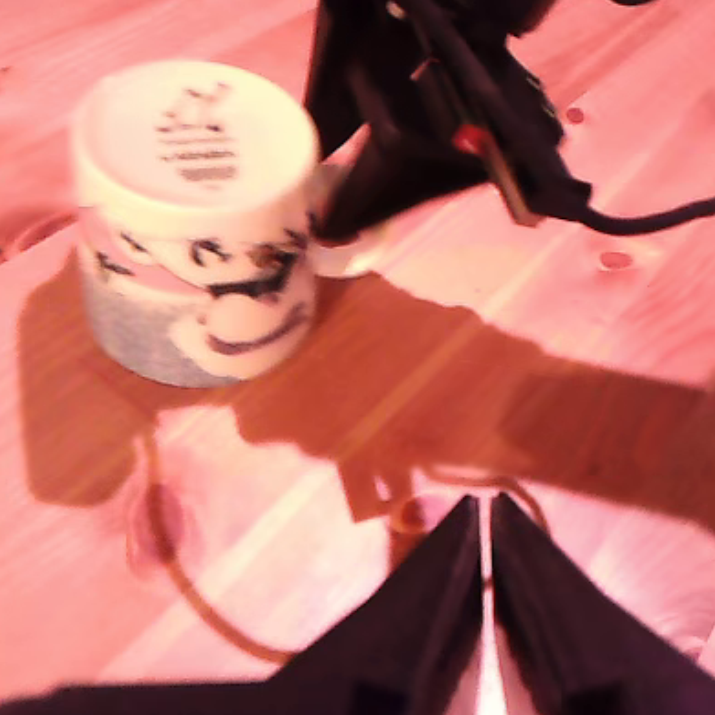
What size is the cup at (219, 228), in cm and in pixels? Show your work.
Real size ≈ 10.8 cm
Edges: (186, 61), (249, 377)
Size in the image = √((249 - 186)² + (377 - 61)²) = 322 px
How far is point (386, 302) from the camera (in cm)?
33.7
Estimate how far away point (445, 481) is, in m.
0.295
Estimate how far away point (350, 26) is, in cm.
27.3
